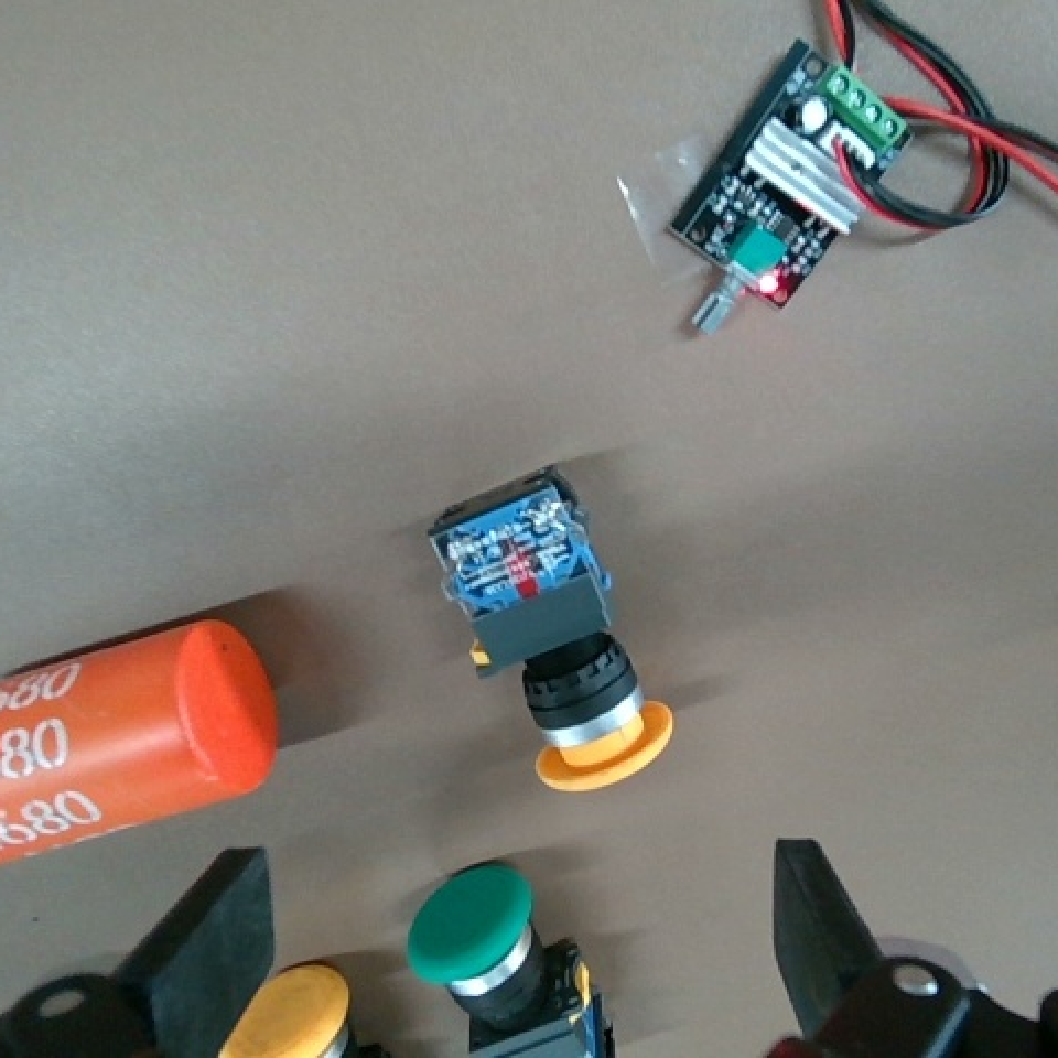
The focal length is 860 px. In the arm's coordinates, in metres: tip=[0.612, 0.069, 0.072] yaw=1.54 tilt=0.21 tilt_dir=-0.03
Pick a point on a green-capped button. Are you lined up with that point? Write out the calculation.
Green-capped button: at (470, 924)
Spot straight below the gripper: (541, 721)
Gap right in the image ≈ -0.022 m
Gap up in the image ≈ -0.068 m
Image right, in the arm's axes = (cos(yaw), sin(yaw)) = (cos(1.54), sin(1.54)) = (0.031, 1.000)
Image up, in the arm's axes = (-sin(yaw), cos(yaw)) = (-1.000, 0.031)
Move = gap right × image right + gap up × image up = -0.022 × (0.031, 1.000) + (-0.068) × (-1.000, 0.031) = (0.067, -0.024) m
New position = tip + move = (0.612, 0.069) + (0.067, -0.024) = (0.679, 0.045) m
Distance to move = √(0.067² + (-0.024)²) = 0.071 m
Lined up (within 0.02 m)? 0.071 ≥ 0.02, so no
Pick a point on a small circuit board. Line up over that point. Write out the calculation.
Small circuit board: at (768, 208)
Spot straight below the gripper: (541, 721)
Gap right in the image ≈ 0.057 m
Gap up in the image ≈ 0.122 m
Image right, in the arm's axes = (cos(yaw), sin(yaw)) = (cos(1.54), sin(1.54)) = (0.031, 1.000)
Image up, in the arm's axes = (-sin(yaw), cos(yaw)) = (-1.000, 0.031)
Move = gap right × image right + gap up × image up = 0.057 × (0.031, 1.000) + 0.122 × (-1.000, 0.031) = (-0.120, 0.061) m
New position = tip + move = (0.612, 0.069) + (-0.120, 0.061) = (0.492, 0.130) m
Distance to move = √((-0.120)² + 0.061²) = 0.135 m
Lined up before moving (within 0.02 m)? 0.135 ≥ 0.02, so no
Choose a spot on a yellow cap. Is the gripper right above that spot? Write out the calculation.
Yellow cap: at (591, 765)
Spot straight below the gripper: (541, 721)
Gap right in the image ≈ 0.013 m
Gap up in the image ≈ -0.014 m
Image right, in the arm's axes = (cos(yaw), sin(yaw)) = (cos(1.54), sin(1.54)) = (0.031, 1.000)
Image up, in the arm's axes = (-sin(yaw), cos(yaw)) = (-1.000, 0.031)
Move = gap right × image right + gap up × image up = 0.013 × (0.031, 1.000) + (-0.014) × (-1.000, 0.031) = (0.014, 0.013) m
New position = tip + move = (0.612, 0.069) + (0.014, 0.013) = (0.626, 0.082) m
Distance to move = √(0.014² + 0.013²) = 0.019 m
Lined up (within 0.02 m)? 0.019 < 0.02, so yes
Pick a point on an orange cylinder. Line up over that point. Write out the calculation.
Orange cylinder: at (98, 743)
Spot straight below the gripper: (541, 721)
Gap right in the image ≈ -0.105 m
Gap up in the image ≈ 0.003 m
Image right, in the arm's axes = (cos(yaw), sin(yaw)) = (cos(1.54), sin(1.54)) = (0.031, 1.000)
Image up, in the arm's axes = (-sin(yaw), cos(yaw)) = (-1.000, 0.031)
Move = gap right × image right + gap up × image up = -0.105 × (0.031, 1.000) + 0.003 × (-1.000, 0.031) = (-0.006, -0.105) m
New position = tip + move = (0.612, 0.069) + (-0.006, -0.105) = (0.606, -0.036) m
Distance to move = √((-0.006)² + (-0.105)²) = 0.105 m
Lined up before moving (within 0.02 m)? 0.105 ≥ 0.02, so no
